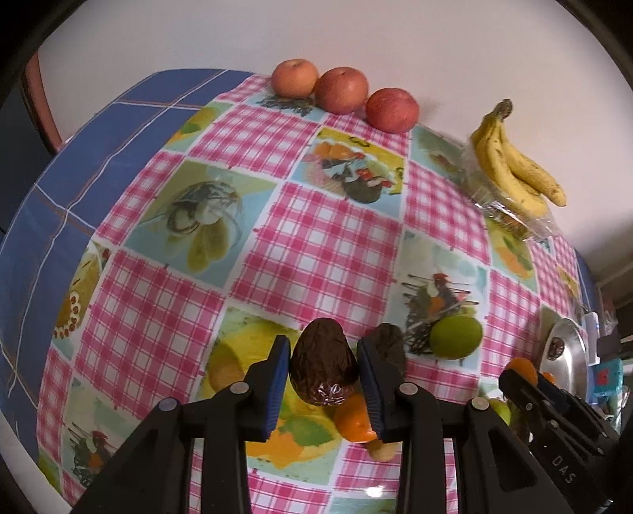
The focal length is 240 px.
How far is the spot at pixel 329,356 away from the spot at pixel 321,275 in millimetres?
103
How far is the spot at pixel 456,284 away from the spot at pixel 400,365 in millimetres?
121
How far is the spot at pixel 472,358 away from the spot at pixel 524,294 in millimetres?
139
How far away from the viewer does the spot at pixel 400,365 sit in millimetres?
158
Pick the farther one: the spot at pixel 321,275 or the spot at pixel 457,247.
spot at pixel 457,247
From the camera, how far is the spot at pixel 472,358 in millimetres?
201
